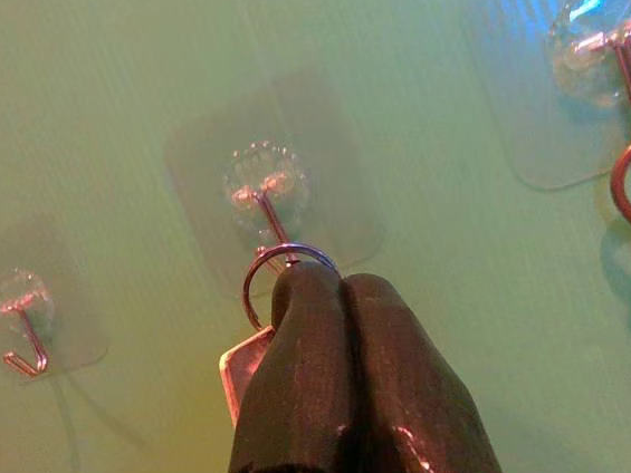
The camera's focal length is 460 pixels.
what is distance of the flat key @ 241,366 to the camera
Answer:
About 0.106 m.
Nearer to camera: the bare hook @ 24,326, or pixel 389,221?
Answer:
Pixel 389,221 is in front.
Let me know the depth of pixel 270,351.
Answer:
I'd estimate 0.070 m.
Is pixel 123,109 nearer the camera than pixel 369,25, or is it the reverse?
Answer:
Pixel 369,25 is nearer.
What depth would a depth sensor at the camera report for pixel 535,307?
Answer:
Approximately 0.137 m.
